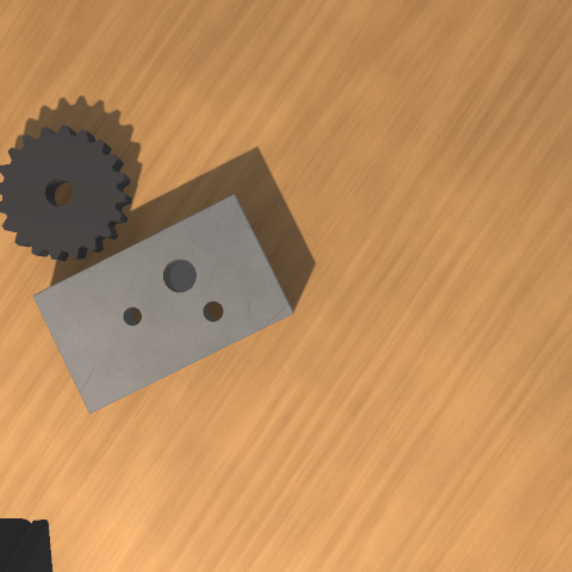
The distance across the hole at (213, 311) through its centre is 0.8 cm.
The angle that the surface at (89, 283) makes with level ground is 0 degrees.
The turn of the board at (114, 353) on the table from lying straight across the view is 26 degrees.
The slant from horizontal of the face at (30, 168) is 0 degrees.
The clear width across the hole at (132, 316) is 0.7 cm.
